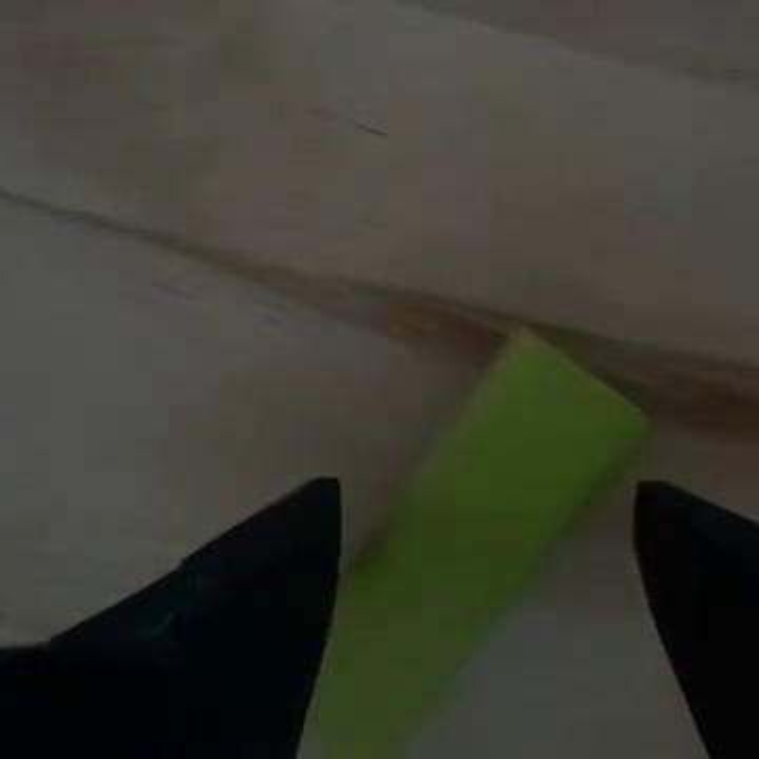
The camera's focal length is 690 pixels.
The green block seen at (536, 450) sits 0.011 m from the gripper's fingertips.
